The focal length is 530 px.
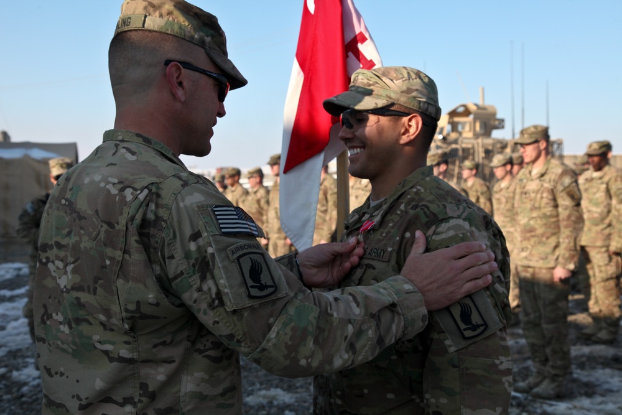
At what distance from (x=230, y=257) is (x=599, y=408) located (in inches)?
172

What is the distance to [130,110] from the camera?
1.67 m

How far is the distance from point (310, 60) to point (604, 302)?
5449 millimetres

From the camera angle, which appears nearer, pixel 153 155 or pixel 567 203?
pixel 153 155

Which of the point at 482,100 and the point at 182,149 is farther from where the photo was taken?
the point at 482,100

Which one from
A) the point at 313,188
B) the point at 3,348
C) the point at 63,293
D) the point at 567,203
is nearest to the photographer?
the point at 63,293

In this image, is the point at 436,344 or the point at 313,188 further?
the point at 313,188

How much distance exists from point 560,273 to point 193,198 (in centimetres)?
458

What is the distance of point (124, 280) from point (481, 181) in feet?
29.9

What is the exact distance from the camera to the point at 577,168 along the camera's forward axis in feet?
39.7

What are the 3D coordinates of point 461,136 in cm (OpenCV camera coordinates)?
(528, -248, 1853)

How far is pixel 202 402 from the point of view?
4.92 feet

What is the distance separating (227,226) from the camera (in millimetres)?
1388

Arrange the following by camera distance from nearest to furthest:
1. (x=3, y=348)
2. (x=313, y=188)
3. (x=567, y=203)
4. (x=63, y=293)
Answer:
(x=63, y=293) < (x=313, y=188) < (x=567, y=203) < (x=3, y=348)

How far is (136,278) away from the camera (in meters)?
1.41

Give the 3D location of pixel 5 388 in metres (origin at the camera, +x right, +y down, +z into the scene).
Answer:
(-3.03, 1.79, 5.25)

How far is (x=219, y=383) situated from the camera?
153cm

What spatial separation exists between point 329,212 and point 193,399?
314 inches

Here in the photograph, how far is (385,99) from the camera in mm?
2080

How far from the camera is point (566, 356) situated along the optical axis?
4.89 metres

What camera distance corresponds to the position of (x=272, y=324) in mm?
1377

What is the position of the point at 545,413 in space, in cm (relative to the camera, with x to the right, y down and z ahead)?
(197, 172, 444)

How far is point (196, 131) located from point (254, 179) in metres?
9.69
